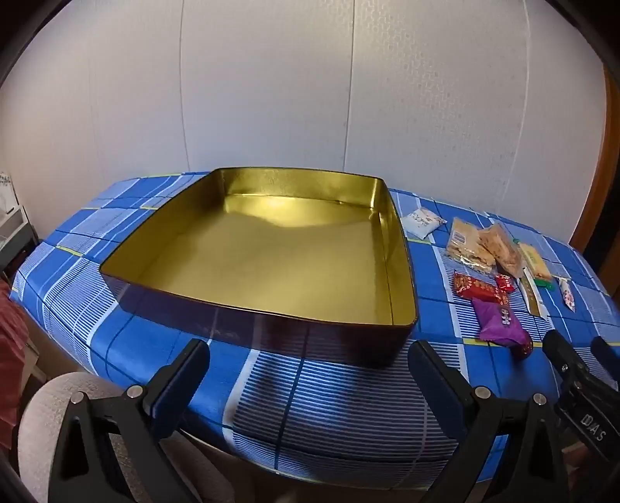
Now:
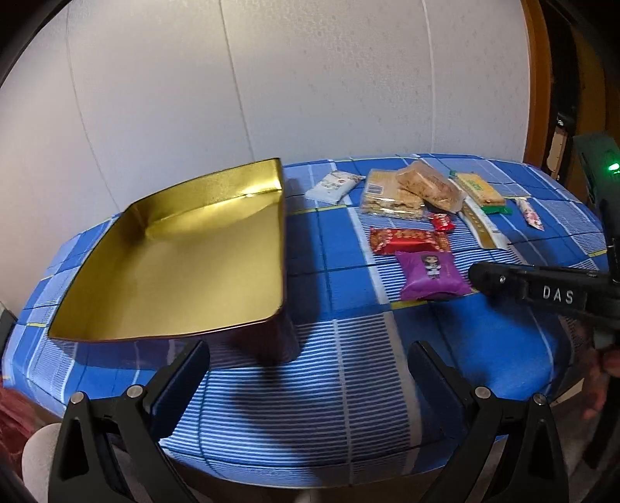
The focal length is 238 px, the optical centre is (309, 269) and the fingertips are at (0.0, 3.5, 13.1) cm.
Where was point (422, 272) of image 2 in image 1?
[499, 320]
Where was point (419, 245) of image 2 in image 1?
[489, 297]
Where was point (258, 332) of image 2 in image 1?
[375, 335]
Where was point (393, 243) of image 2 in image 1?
[471, 289]
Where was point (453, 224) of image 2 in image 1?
[513, 287]
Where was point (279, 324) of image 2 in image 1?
[402, 333]
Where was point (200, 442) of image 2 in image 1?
[282, 428]
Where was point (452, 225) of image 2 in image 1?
[513, 287]
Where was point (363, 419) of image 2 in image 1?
[437, 426]
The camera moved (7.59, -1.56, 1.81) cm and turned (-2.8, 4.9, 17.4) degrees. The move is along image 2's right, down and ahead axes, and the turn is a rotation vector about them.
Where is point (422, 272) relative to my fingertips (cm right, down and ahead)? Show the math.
In image 1: (499, 320)
Lens distortion: too large to triangulate
Depth by eye ≈ 16.0 cm
Right of the camera ≈ 8.3 cm
Down from the camera ≈ 0.2 cm
From the fingertips = (right, down, depth) - fingertips = (8.3, 0.2, 16.0) - (0.0, 3.5, 13.1) = (8.3, -3.3, 2.9) cm
If I closed now, would that point be between the fingertips? no
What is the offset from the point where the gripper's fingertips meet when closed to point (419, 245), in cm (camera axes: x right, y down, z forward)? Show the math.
In image 1: (489, 297)
Lens distortion: too large to triangulate
Depth by eye ≈ 20.2 cm
Right of the camera ≈ 10.2 cm
Down from the camera ≈ -2.2 cm
From the fingertips = (right, down, depth) - fingertips = (10.2, -2.2, 20.2) - (0.0, 3.5, 13.1) = (10.2, -5.7, 7.1) cm
If I closed now, would that point be between the fingertips? no
